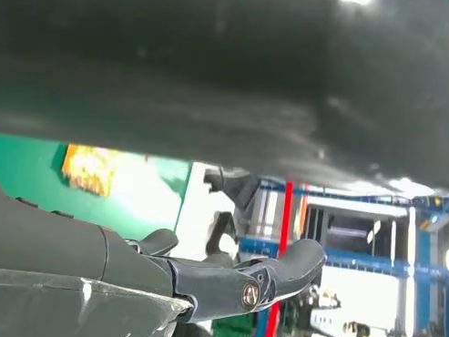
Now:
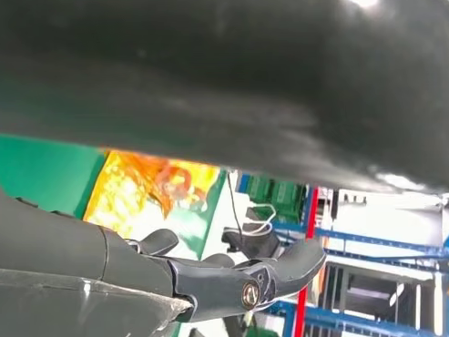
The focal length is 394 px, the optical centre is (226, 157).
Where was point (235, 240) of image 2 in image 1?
[217, 182]
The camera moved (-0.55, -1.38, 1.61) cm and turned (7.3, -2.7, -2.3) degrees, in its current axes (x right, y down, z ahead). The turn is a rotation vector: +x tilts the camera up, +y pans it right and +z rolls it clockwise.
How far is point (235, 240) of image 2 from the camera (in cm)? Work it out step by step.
Match in image 1: (217, 182)
Lens distortion: small
With the camera's turn undone = (217, 182) rotated by (-7.3, 2.7, 2.3) degrees = (234, 233)
Parallax in y = 233 - 240 = -7 px, too small to triangulate
Depth ≈ 94.9 cm
